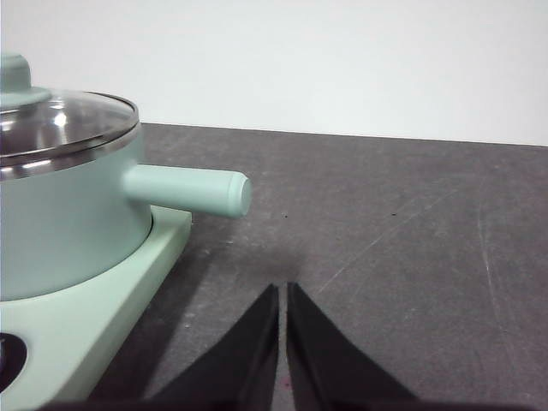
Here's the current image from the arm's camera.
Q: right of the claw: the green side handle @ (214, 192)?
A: no
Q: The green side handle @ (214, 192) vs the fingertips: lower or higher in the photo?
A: higher
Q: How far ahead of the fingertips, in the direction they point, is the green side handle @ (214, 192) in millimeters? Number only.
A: 129
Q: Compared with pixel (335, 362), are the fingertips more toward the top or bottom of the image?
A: top
